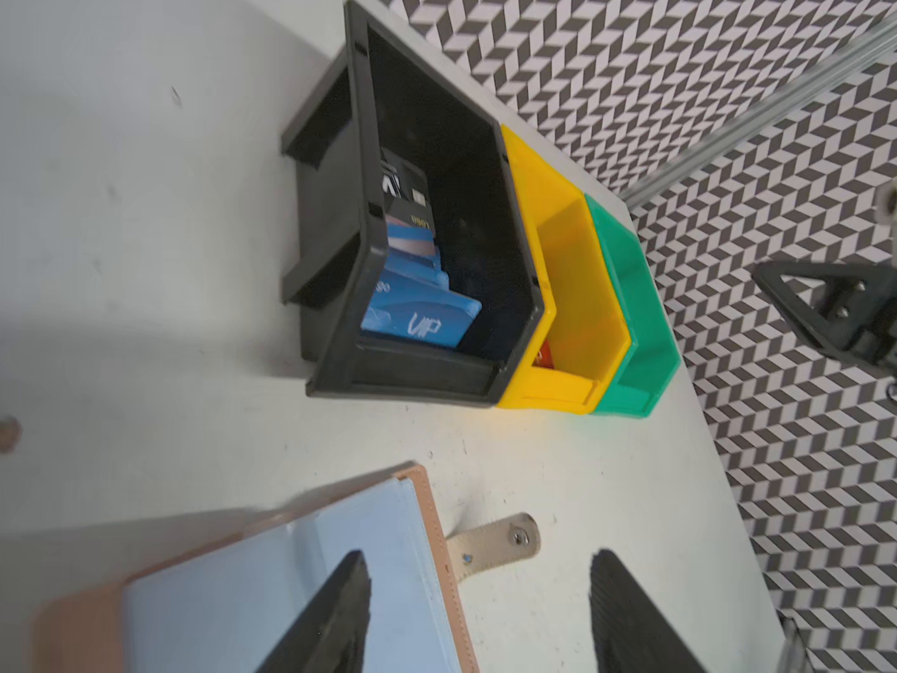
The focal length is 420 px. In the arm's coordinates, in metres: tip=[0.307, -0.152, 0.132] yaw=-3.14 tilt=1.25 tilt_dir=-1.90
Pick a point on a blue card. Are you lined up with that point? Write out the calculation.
Blue card: pixel (419, 325)
Where the gripper would land if it went straight down: (249, 600)
Offset right in the picture ≈ 0.043 m
Offset up in the picture ≈ 0.122 m
Picture right, in the arm's axes = (cos(yaw), sin(yaw)) = (cos(-3.14), sin(-3.14)) = (-1.000, -0.002)
Picture up, in the arm's axes = (-sin(yaw), cos(yaw)) = (0.002, -1.000)
Move = offset right × picture right + offset up × picture up = 0.043 × (-1.000, -0.002) + 0.122 × (0.002, -1.000) = (-0.043, -0.122) m
Target = tip + move = (0.307, -0.152) + (-0.043, -0.122) = (0.264, -0.274) m
Distance to move = √((-0.043)² + (-0.122)²) = 0.129 m
Lined up (within 0.02 m)? 0.129 ≥ 0.02, so no
